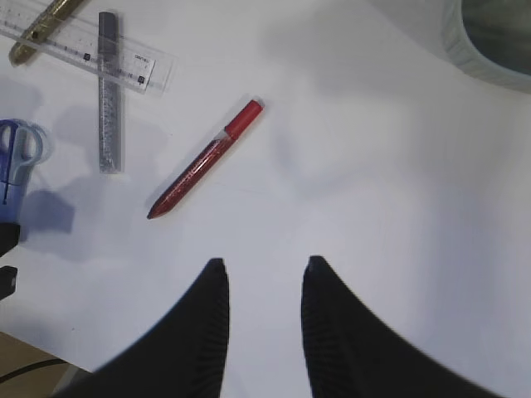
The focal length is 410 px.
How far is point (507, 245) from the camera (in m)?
0.297
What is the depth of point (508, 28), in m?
0.280
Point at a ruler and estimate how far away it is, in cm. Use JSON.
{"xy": [144, 70], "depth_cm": 33.6}
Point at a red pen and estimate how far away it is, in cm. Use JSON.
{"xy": [235, 128], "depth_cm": 31.7}
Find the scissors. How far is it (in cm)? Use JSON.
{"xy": [21, 155], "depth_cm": 37.0}
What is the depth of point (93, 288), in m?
0.368
